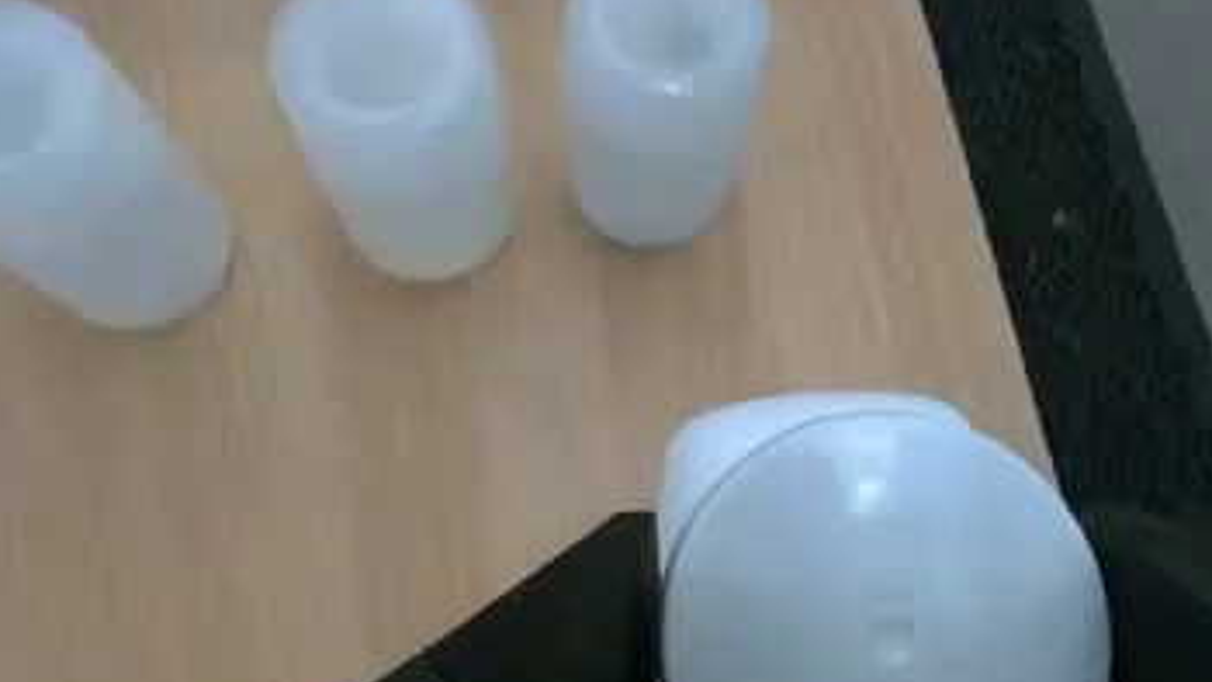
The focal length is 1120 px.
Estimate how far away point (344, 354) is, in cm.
20.9
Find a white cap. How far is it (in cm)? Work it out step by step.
Location: (881, 583)
Endpoints: (662, 641), (1105, 630)
Apparent size = √((1105 - 662)² + (641 - 630)²) = 443 px
True size ≈ 3.6 cm
Distance = focal length × true size / apparent size = 1120 × 3.6 / 443 = 9.1 cm
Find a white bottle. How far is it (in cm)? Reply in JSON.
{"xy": [22, 140], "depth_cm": 15.2}
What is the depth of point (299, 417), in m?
0.20
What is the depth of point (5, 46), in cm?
15.3
